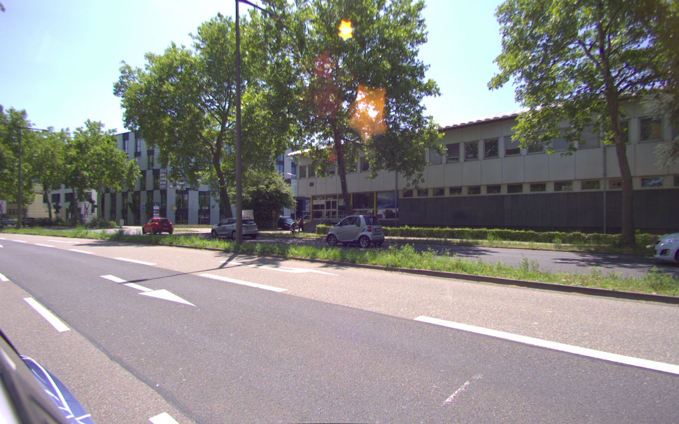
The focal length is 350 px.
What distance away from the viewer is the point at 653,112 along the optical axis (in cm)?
2043

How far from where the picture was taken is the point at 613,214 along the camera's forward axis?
2192 cm

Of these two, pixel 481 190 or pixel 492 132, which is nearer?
pixel 492 132

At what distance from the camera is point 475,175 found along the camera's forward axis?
27206 millimetres

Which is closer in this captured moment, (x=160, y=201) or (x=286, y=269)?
(x=286, y=269)

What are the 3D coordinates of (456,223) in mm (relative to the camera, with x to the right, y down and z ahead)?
(9915, 1027, 28654)

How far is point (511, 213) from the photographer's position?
2586 centimetres

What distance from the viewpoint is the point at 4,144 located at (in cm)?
4178

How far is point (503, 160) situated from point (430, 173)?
5.86m

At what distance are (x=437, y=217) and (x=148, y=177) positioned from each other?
5670 cm

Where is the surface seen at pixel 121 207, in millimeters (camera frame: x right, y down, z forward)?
(-42335, -534, 70043)

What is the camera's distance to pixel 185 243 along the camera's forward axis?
17.8 meters

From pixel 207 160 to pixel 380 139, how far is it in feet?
73.2

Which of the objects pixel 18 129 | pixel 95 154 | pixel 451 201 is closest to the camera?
pixel 451 201

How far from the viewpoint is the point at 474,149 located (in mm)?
30856

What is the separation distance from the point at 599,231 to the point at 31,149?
64.5 m

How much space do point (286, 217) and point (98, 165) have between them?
37438 millimetres

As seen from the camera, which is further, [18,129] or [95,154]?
[95,154]

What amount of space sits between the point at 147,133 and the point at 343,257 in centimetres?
2264

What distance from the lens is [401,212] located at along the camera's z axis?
32135 mm

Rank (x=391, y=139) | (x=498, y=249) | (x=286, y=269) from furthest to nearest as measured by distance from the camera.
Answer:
(x=391, y=139) > (x=498, y=249) > (x=286, y=269)

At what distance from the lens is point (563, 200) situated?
77.8 ft

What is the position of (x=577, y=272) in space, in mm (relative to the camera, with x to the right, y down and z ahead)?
(6057, 1496, 8791)
